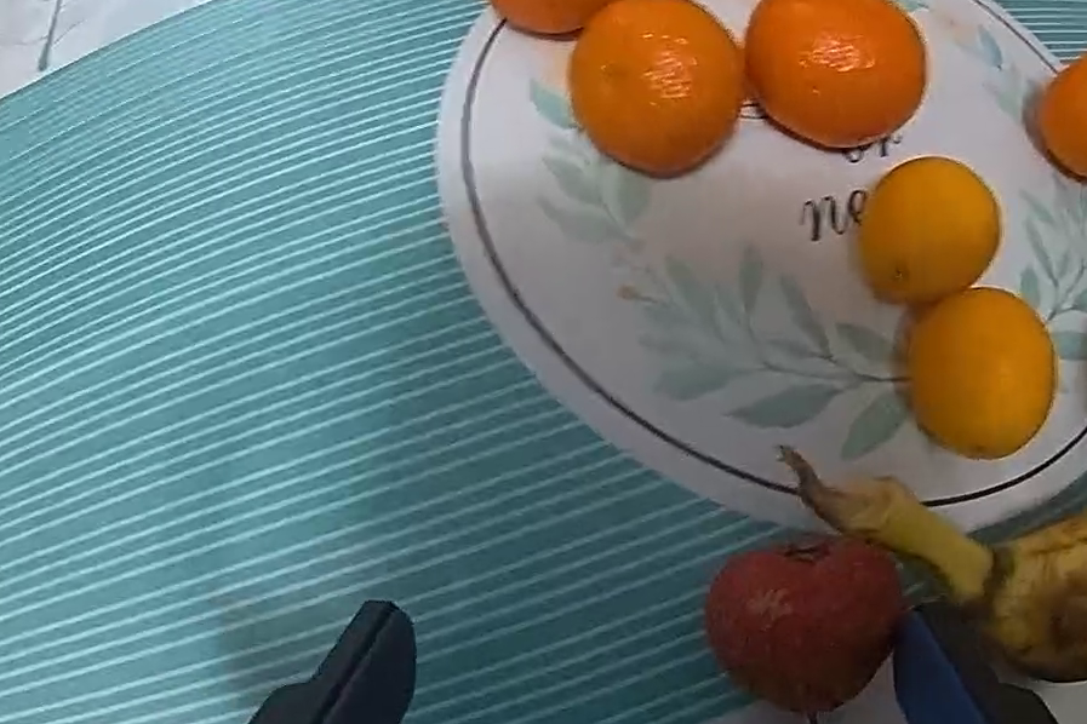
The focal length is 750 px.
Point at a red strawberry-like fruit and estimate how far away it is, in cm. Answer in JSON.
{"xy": [802, 625], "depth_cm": 11.0}
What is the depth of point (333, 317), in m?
0.148
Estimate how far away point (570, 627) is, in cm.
13.5
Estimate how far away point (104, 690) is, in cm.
11.7
